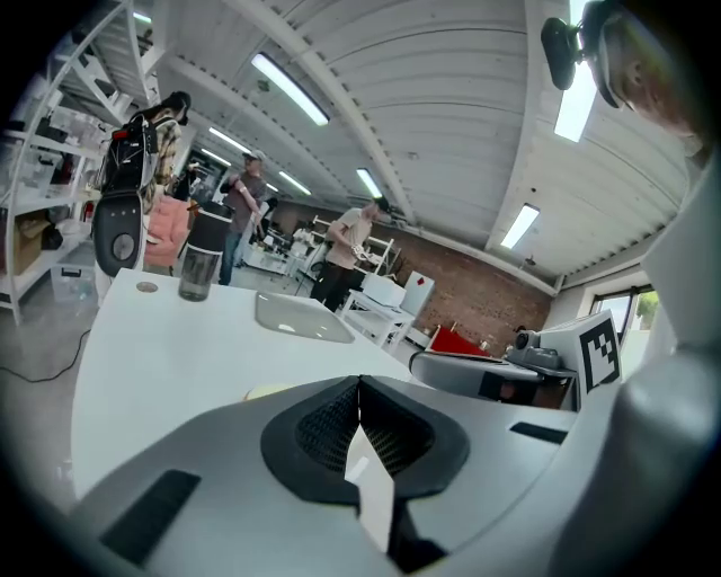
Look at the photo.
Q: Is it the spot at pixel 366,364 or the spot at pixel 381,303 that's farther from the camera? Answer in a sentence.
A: Of the spot at pixel 366,364 and the spot at pixel 381,303, the more remote from the camera is the spot at pixel 381,303.
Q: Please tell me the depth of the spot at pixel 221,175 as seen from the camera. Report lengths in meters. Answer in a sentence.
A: Along the camera's viewing axis, the spot at pixel 221,175 is 4.38 metres out.
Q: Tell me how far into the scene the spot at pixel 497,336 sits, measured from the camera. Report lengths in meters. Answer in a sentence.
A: The range from the camera to the spot at pixel 497,336 is 3.09 metres.
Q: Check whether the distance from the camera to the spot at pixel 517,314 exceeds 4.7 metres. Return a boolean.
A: false
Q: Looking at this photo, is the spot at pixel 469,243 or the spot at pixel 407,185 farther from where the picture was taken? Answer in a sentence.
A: From the camera's viewpoint, the farther of the spot at pixel 469,243 and the spot at pixel 407,185 is the spot at pixel 469,243.
